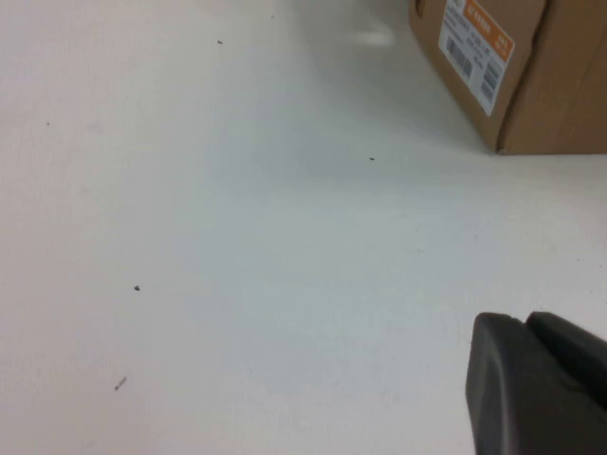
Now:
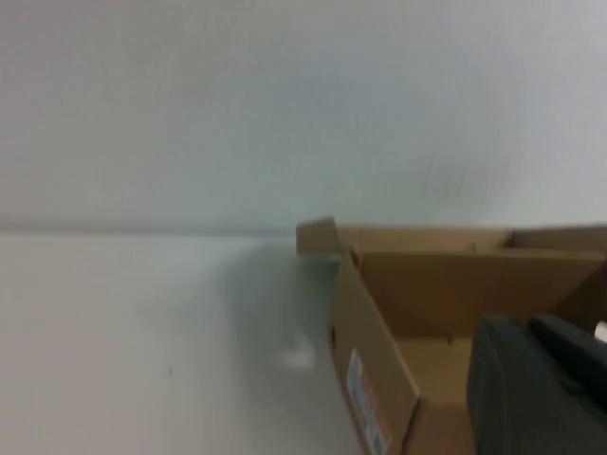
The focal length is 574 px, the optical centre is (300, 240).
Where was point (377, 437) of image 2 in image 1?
[487, 69]
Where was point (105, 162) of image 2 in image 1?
out of view
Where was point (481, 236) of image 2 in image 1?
out of view
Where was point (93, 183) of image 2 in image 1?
out of view
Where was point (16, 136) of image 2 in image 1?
out of view
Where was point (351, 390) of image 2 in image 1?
[446, 45]
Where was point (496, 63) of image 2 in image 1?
out of view
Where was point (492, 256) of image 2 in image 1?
out of view
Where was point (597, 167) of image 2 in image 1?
out of view
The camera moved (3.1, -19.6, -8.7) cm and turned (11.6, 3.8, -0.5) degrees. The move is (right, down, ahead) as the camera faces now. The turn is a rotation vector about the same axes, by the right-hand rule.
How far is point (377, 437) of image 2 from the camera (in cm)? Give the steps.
In image 1: (487, 69)
Lens distortion: small
Without the rotation = (487, 69) rotated by (-11.6, -3.8, 0.5) degrees = (440, 193)
Parallax in y = 193 − 437 = -244 px
Pixels from centre = 193 − 240 = -47 px
Depth = (focal length × move down − pixels from centre × move ahead) / parallax = (574 × (-19.6) − (-47) × (-8.7)) / (-244) = (-11250.4 − 408.9) / (-244) = -11659.3 / (-244) = 47.8 cm
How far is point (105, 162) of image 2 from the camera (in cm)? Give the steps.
In image 1: out of view, so can't triangulate
Estimated depth ≈ 72.6 cm
